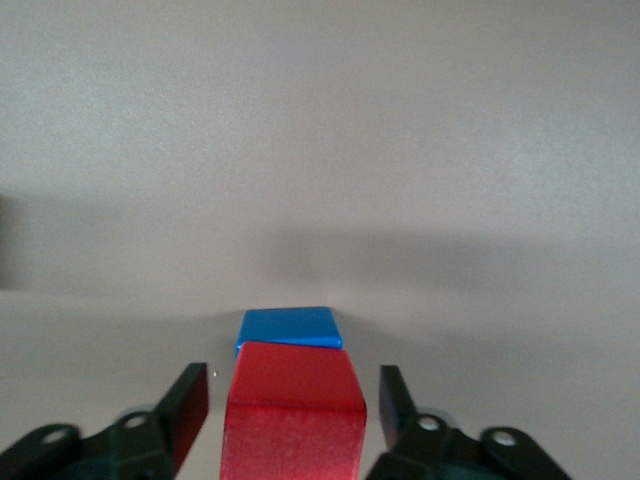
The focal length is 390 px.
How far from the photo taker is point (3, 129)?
20.1cm

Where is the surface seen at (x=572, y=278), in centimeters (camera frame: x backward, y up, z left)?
(-23.7, -2.3, -15.4)

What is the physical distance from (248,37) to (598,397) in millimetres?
307

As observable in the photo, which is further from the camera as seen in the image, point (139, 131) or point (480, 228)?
point (480, 228)

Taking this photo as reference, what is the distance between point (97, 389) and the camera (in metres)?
0.23

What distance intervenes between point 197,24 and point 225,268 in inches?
5.13

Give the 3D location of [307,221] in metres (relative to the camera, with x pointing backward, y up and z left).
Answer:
(-0.219, 0.011, 0.008)

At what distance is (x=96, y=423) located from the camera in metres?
0.23

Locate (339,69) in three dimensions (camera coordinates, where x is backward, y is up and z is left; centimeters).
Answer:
(-20.8, 9.3, -0.9)

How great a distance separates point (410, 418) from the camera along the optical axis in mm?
115

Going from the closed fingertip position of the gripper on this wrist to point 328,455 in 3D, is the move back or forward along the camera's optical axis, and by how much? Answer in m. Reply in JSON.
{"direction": "back", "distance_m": 0.028}

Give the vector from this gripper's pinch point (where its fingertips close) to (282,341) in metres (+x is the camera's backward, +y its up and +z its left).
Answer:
(-0.019, 0.013, 0.008)

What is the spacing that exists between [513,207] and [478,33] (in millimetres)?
99

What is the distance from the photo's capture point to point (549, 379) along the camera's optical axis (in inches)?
9.67

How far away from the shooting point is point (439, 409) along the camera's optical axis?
24.3 centimetres

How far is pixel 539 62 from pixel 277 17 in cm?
14.7

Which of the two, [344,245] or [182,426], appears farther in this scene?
[344,245]

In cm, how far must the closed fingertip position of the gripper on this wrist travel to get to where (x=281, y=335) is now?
3.0

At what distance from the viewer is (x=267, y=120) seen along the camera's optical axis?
0.21 m

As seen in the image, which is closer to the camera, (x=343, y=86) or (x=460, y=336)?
(x=343, y=86)

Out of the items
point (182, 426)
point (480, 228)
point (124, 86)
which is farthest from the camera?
point (480, 228)

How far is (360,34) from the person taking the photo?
0.21 m

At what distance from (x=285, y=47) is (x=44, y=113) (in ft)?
0.43

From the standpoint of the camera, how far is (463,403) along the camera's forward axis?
244mm

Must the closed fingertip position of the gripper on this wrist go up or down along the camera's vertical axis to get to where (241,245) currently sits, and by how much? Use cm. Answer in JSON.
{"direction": "up", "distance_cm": 5.8}

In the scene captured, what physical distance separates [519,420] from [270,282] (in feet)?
0.60

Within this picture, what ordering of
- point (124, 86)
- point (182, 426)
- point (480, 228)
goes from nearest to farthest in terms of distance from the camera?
point (182, 426), point (124, 86), point (480, 228)
